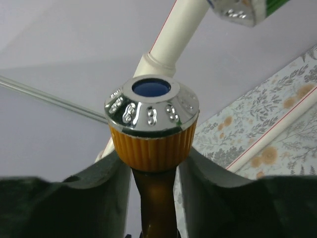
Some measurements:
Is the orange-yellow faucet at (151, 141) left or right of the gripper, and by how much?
1 mm left

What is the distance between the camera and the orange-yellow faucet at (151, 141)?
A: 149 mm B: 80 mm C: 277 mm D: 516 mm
B

